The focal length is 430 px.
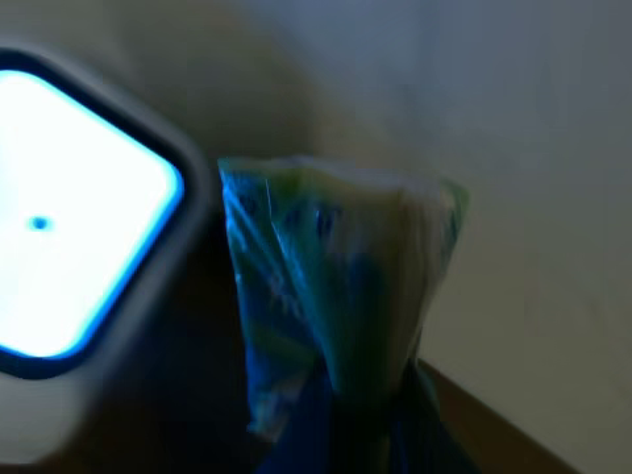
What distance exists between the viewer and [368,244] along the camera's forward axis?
0.09 m

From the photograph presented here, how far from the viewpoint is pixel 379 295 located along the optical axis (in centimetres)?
8.5

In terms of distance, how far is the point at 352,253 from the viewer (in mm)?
87

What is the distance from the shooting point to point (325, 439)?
62mm

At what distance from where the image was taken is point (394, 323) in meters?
0.09

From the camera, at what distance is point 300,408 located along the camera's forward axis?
0.235ft

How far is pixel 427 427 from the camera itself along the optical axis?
6.2cm
